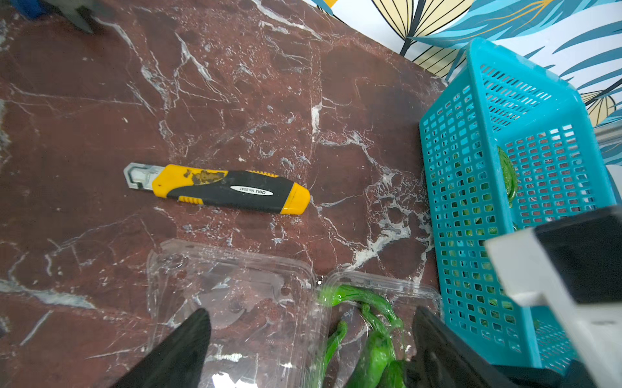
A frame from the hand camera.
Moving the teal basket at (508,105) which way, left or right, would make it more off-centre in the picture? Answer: right
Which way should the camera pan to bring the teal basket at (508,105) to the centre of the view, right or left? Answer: right
